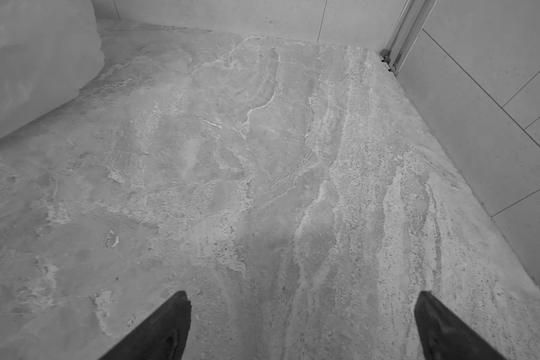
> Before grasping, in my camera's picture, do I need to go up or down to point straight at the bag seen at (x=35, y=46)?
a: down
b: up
b: up
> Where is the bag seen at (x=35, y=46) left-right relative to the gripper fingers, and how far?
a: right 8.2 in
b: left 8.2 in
b: left 8.2 in
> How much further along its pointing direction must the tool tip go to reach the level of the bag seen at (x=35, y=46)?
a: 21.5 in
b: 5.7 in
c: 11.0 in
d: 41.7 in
b: 5.7 in
